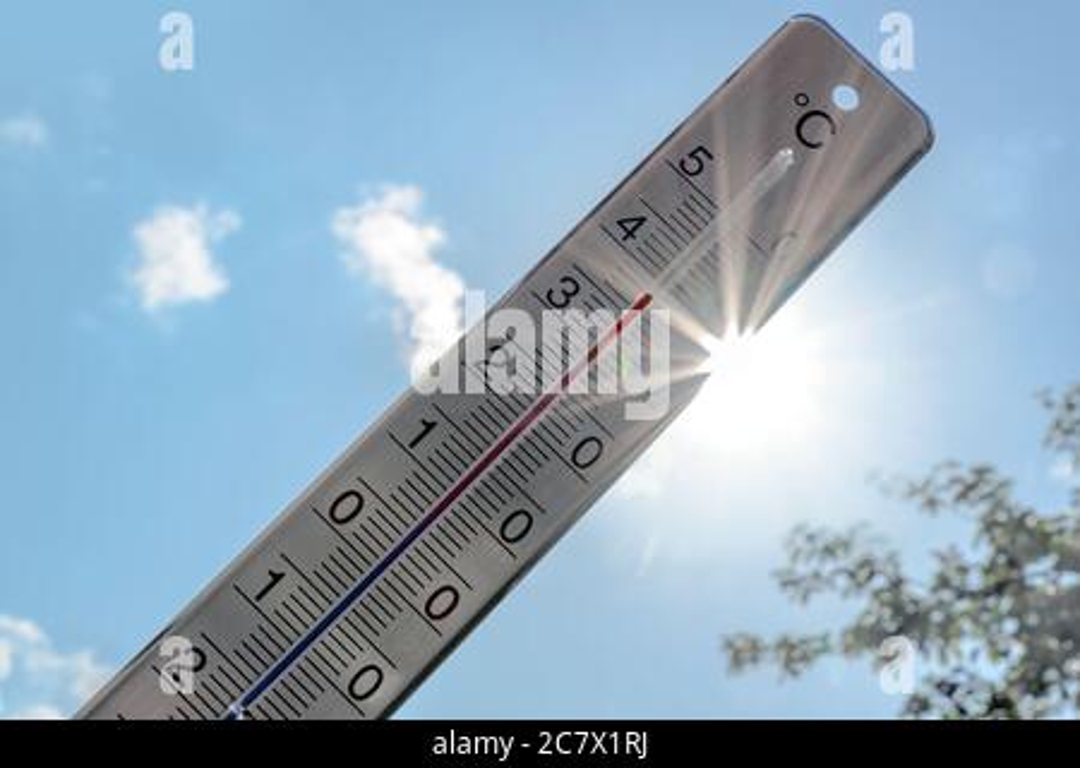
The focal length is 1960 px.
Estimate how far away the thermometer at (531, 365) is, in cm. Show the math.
Edge pixels: (219, 720), (875, 64)
Actual size ≈ 19.4 cm
Size in the image = √((875 − 219)² + (720 − 64)²) = 928 px
Depth = focal length × actual size / size in the image = 1960 × 19.4 / 928 = 41.0 cm
